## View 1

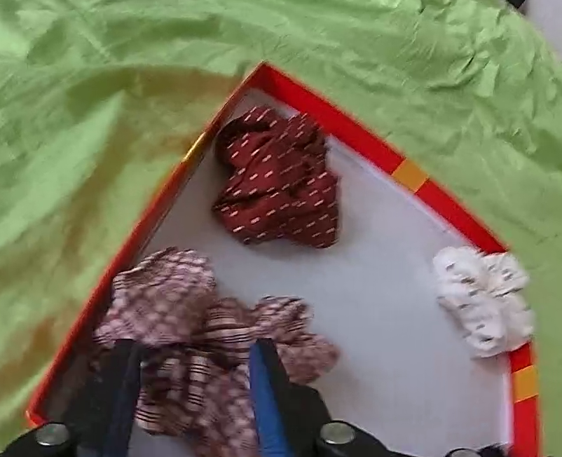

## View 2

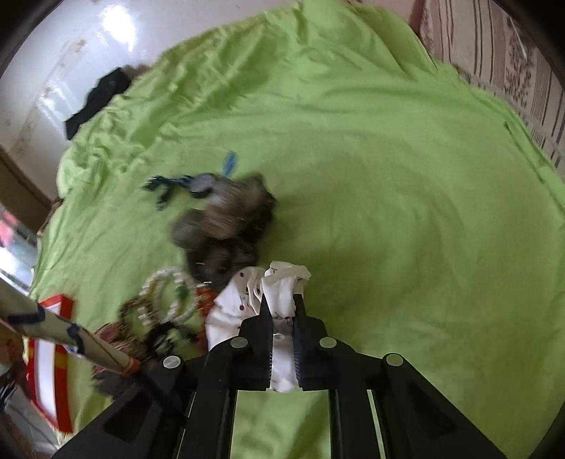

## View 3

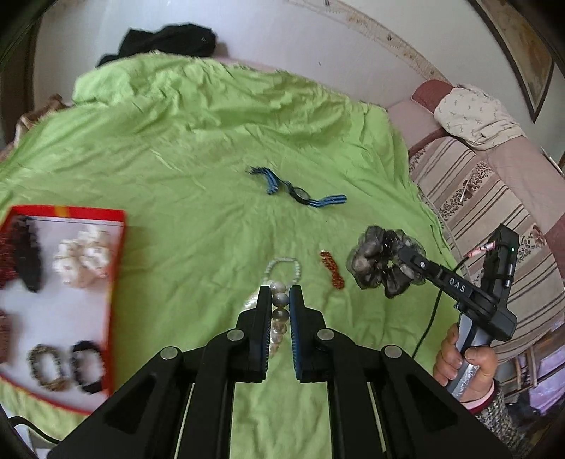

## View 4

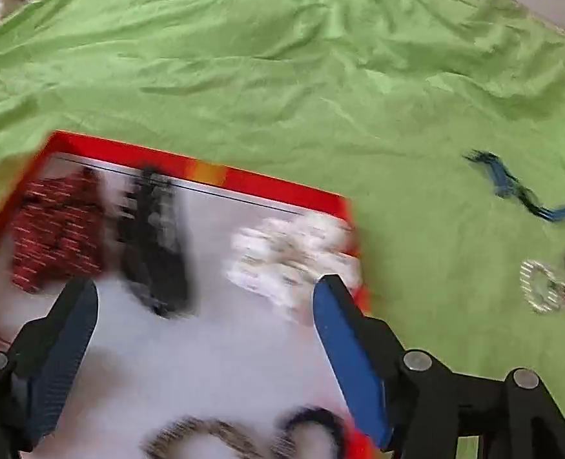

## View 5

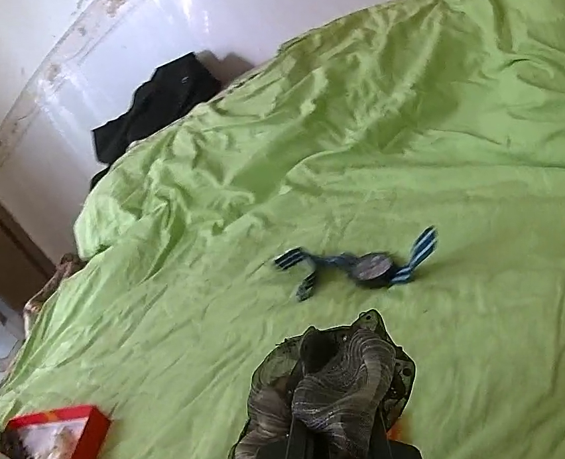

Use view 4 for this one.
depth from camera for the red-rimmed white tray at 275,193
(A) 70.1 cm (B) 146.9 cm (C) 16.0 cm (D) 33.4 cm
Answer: D
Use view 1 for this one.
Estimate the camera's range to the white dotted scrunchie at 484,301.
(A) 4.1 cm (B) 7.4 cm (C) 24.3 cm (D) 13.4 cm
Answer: C
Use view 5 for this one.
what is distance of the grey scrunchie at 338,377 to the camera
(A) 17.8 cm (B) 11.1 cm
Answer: B
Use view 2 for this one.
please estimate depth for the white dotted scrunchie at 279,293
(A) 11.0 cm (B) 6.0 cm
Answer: A
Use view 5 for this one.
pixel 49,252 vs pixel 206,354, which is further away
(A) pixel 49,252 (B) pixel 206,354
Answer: A
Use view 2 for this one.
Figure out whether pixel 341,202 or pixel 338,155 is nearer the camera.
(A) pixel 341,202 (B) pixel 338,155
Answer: A
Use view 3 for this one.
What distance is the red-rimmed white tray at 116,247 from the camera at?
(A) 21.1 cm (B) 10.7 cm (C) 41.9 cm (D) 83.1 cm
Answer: A
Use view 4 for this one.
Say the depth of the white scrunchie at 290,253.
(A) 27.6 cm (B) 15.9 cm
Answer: A
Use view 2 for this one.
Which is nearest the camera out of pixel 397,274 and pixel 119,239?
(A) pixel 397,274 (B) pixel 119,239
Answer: A
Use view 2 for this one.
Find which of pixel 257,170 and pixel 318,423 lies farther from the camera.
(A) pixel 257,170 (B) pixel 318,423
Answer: A
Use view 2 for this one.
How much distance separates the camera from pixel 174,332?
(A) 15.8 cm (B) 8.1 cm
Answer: A
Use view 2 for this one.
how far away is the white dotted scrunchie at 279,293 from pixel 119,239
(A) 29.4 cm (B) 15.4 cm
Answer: A
